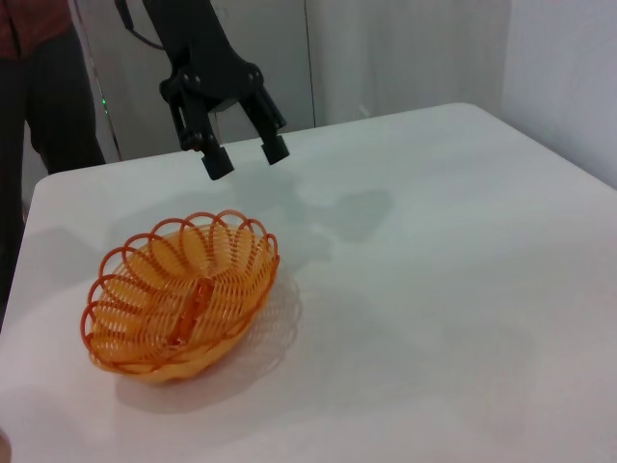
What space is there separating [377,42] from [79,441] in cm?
124.2

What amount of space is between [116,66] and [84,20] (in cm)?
15.3

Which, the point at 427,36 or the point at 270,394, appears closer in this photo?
the point at 270,394

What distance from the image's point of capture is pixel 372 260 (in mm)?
546

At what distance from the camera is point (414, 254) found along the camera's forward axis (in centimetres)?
55.4

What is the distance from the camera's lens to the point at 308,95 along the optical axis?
2.052 m

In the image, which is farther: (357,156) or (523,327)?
(357,156)

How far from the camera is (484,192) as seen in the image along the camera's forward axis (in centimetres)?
64.6

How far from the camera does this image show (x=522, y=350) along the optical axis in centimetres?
44.3

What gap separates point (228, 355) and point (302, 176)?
30.0cm

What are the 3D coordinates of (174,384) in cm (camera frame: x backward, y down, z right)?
(-42.8, 11.0, -10.2)

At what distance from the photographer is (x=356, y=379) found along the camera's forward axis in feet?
1.393

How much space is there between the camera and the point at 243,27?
6.170 feet

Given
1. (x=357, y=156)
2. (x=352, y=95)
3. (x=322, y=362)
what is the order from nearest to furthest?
(x=322, y=362) < (x=357, y=156) < (x=352, y=95)

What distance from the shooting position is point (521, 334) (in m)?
0.457

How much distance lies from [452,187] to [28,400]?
18.21 inches

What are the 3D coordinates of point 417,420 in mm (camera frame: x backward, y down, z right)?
(-393, 125, 69)

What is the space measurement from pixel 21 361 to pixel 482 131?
0.604 m

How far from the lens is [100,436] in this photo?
0.392 meters

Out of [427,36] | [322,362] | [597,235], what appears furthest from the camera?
[427,36]

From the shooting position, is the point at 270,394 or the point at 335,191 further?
the point at 335,191

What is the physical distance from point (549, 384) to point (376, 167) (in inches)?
14.16

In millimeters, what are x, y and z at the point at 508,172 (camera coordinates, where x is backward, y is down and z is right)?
(-683, -71, 225)
